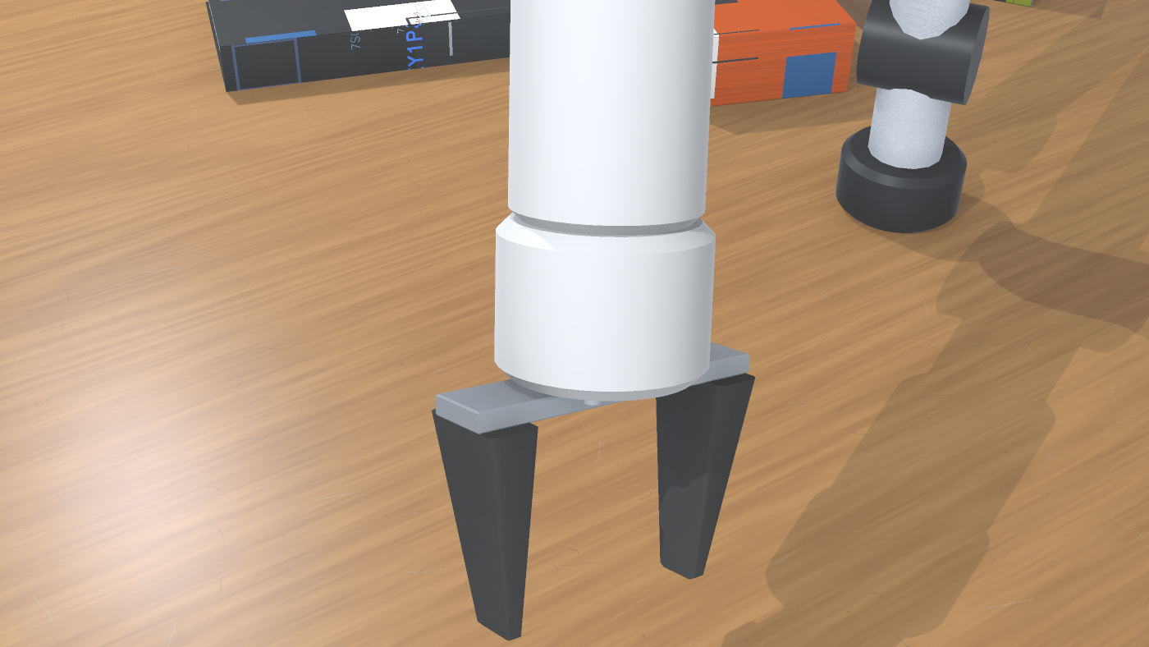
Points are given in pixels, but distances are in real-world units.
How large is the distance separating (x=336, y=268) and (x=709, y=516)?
396 millimetres

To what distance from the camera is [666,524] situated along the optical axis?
0.45 m

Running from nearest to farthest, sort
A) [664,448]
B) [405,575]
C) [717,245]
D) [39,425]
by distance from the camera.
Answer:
[664,448], [405,575], [39,425], [717,245]

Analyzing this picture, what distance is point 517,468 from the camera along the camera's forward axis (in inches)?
15.09

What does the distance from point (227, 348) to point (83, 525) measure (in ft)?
0.42

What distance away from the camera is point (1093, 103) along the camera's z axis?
3.102 feet

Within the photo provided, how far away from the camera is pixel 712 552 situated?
0.63 meters

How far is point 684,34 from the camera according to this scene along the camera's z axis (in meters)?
0.37

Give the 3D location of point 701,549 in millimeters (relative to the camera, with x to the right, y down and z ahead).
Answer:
(38, 67, 442)

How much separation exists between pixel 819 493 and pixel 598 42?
0.34m

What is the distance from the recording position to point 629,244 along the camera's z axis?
37.7cm

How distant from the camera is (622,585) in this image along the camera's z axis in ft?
2.00

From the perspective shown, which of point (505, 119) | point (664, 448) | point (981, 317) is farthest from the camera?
point (505, 119)

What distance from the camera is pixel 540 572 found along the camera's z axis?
61.6cm

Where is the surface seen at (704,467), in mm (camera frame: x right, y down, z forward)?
(38, 42, 433)

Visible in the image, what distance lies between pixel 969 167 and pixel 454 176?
30.4cm

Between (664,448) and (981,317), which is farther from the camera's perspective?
(981,317)

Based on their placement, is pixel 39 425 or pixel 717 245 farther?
pixel 717 245

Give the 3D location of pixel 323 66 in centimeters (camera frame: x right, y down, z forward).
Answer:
(-16.0, -16.4, 95.0)

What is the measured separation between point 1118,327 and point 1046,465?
12.2cm

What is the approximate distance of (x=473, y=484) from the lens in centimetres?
39.0

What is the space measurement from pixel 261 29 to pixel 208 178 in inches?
5.27

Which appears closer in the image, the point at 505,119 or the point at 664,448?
the point at 664,448
